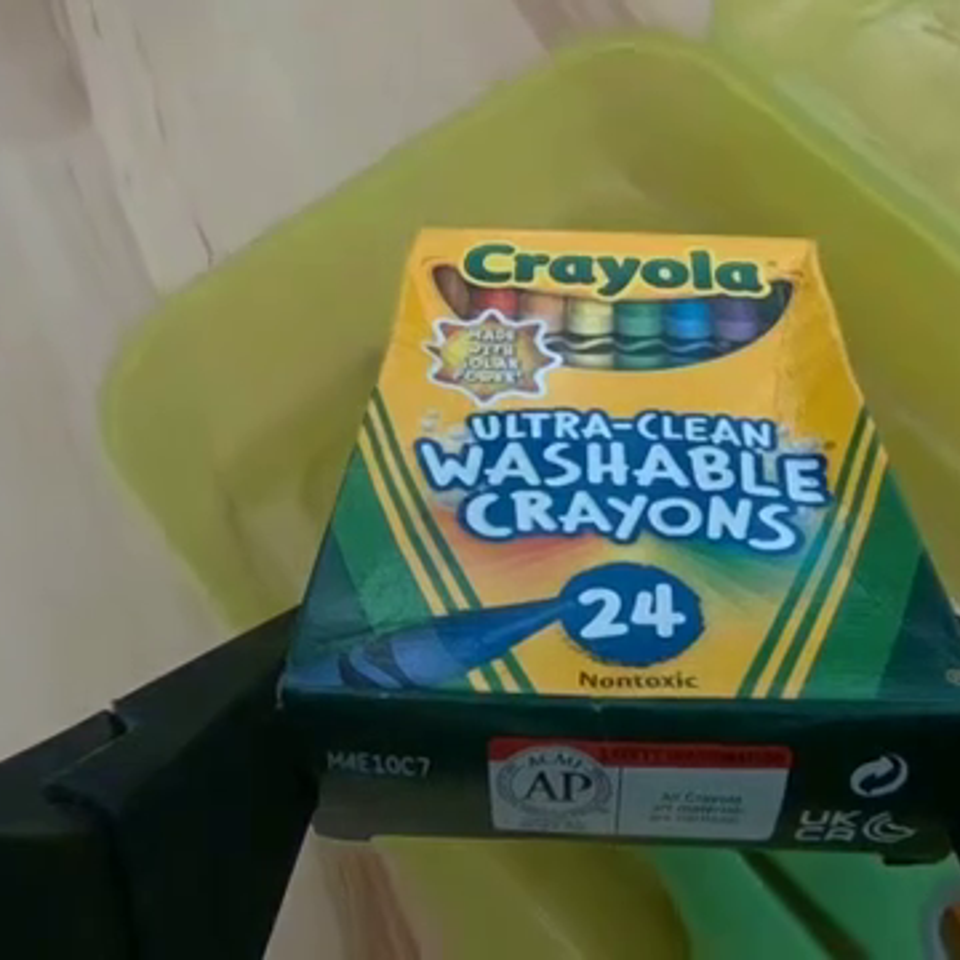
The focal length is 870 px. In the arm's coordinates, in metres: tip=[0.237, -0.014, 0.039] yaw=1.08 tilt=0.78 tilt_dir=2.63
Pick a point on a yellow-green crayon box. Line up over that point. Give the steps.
Yellow-green crayon box: pixel (614, 508)
Spot straight below the gripper: (626, 636)
Offset right in the image ≈ -0.003 m
Offset up in the image ≈ 0.008 m
Image right, in the arm's axes = (cos(yaw), sin(yaw)) = (cos(1.08), sin(1.08)) = (0.471, 0.882)
Image up, in the arm's axes = (-sin(yaw), cos(yaw)) = (-0.882, 0.471)
Move = offset right · image right + offset up · image up = -0.003 · (0.471, 0.882) + 0.008 · (-0.882, 0.471) = (-0.008, 0.001) m
Goal = tip + move = (0.237, -0.014) + (-0.008, 0.001) = (0.229, -0.013) m
Distance to move = √((-0.008)² + 0.001²) = 0.008 m
Lined up already (within 0.02 m)? 0.008 < 0.02, so yes
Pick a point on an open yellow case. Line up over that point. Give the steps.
Open yellow case: pixel (230, 374)
Spot straight below the gripper: (626, 636)
Offset right in the image ≈ -0.076 m
Offset up in the image ≈ 0.070 m
Image right, in the arm's axes = (cos(yaw), sin(yaw)) = (cos(1.08), sin(1.08)) = (0.471, 0.882)
Image up, in the arm's axes = (-sin(yaw), cos(yaw)) = (-0.882, 0.471)
Move = offset right · image right + offset up · image up = -0.076 · (0.471, 0.882) + 0.070 · (-0.882, 0.471) = (-0.098, -0.034) m
Goal = tip + move = (0.237, -0.014) + (-0.098, -0.034) = (0.139, -0.048) m
Distance to move = √((-0.098)² + (-0.034)²) = 0.104 m
Lined up already (within 0.02 m)? 0.104 ≥ 0.02, so no
